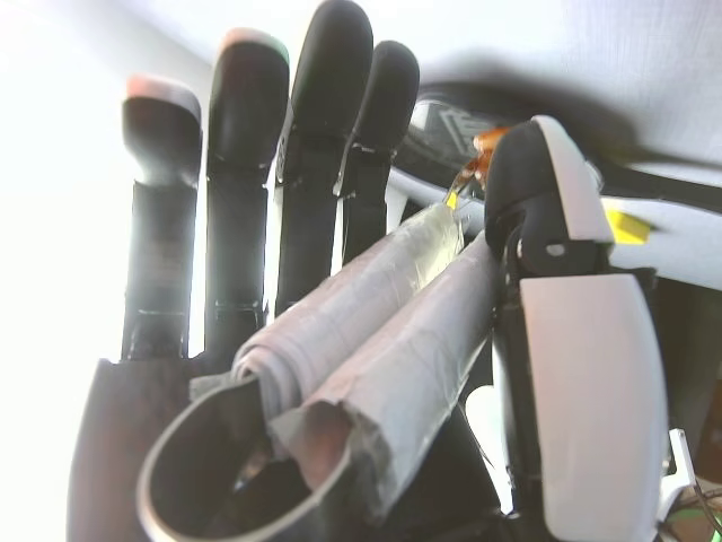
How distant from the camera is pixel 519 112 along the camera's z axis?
16.5 cm

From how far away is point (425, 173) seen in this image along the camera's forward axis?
0.273m

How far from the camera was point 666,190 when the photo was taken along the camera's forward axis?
0.580 ft
